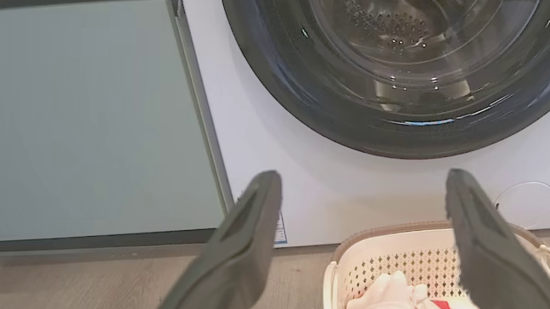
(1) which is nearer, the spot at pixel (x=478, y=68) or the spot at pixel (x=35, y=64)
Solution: the spot at pixel (x=478, y=68)
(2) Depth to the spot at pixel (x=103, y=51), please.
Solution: about 0.600 m
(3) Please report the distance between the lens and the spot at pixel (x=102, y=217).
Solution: about 0.785 m
